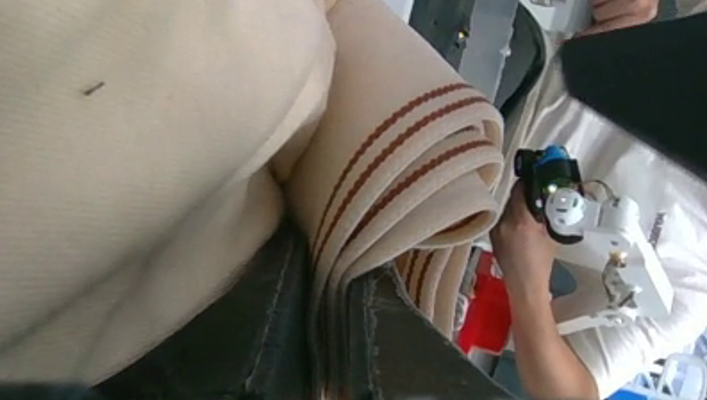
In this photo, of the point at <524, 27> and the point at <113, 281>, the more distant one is the point at <524, 27>.
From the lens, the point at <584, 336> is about 1.133 m away.
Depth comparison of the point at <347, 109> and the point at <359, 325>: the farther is the point at <347, 109>.
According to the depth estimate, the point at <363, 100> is 0.126 m from the camera.
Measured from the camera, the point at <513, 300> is 1.134 m away.
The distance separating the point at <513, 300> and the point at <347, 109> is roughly 1.048 m.
